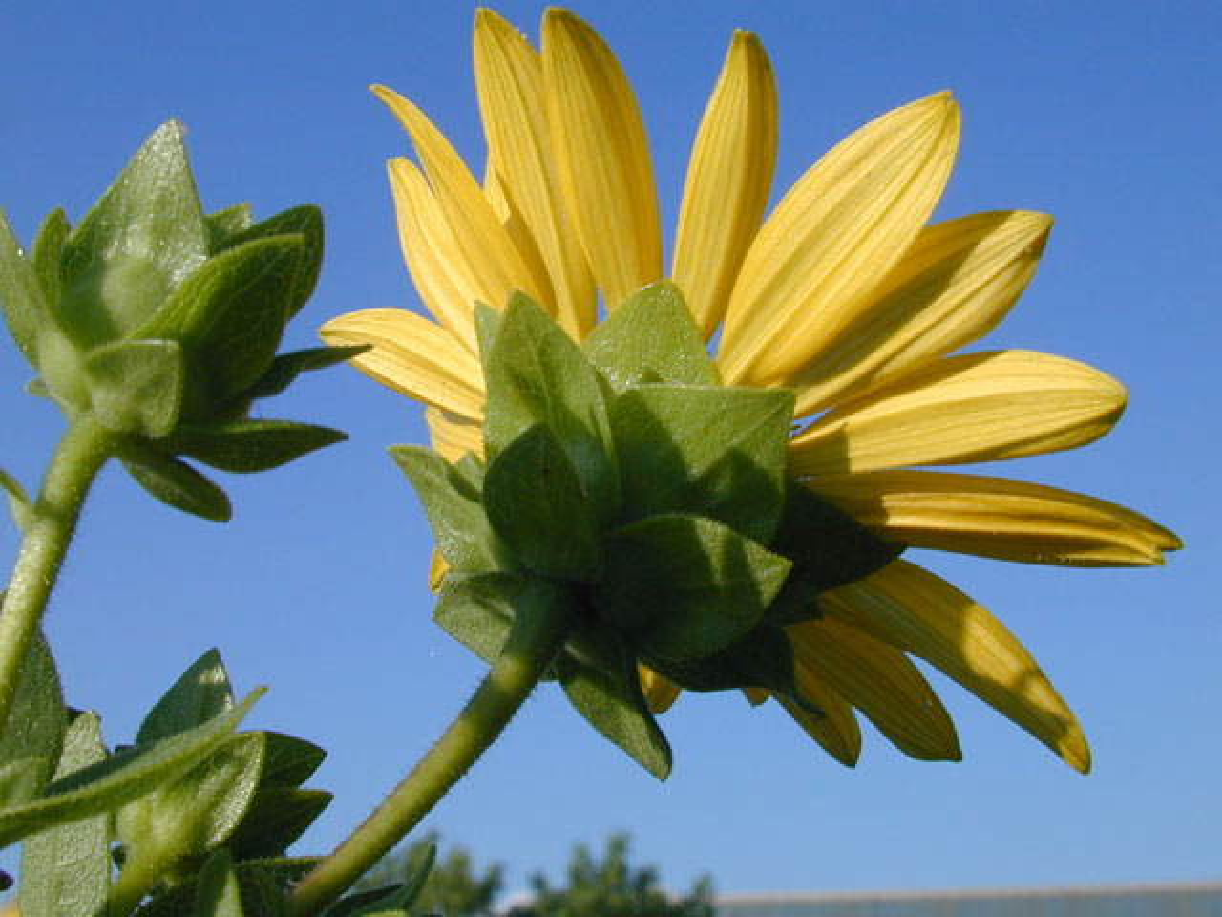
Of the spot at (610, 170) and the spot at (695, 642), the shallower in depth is the spot at (695, 642).
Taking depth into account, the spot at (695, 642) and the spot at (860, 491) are 1 inch apart.
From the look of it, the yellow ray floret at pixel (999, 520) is 6 inches from the camera.
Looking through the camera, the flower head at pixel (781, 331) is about 6 inches away.
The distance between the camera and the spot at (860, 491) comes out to 6 inches.
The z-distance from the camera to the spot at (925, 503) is 6 inches.
